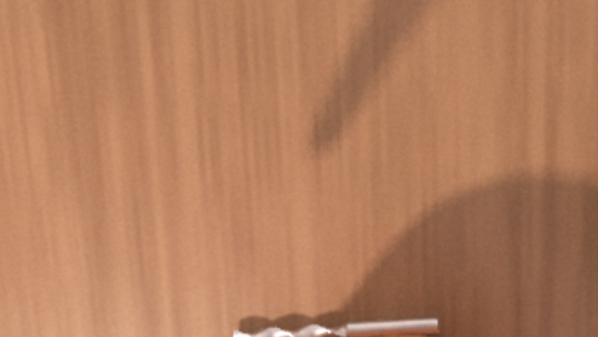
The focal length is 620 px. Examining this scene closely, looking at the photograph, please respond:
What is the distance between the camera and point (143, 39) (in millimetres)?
189

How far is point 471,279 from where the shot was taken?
183 mm

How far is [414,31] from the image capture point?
0.18 meters

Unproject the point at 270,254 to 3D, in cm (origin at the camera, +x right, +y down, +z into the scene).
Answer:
(-0.8, 2.6, 19.0)

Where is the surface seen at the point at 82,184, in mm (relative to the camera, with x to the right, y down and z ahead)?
(-65, 5, 196)

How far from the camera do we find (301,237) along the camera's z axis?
0.19 metres

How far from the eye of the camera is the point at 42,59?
7.63 inches

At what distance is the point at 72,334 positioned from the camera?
0.661 ft

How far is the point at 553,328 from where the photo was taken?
0.592 feet

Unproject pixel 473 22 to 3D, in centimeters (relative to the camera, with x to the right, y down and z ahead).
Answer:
(5.0, -4.1, 17.6)

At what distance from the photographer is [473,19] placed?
17.6cm

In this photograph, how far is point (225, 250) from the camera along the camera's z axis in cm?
19.2
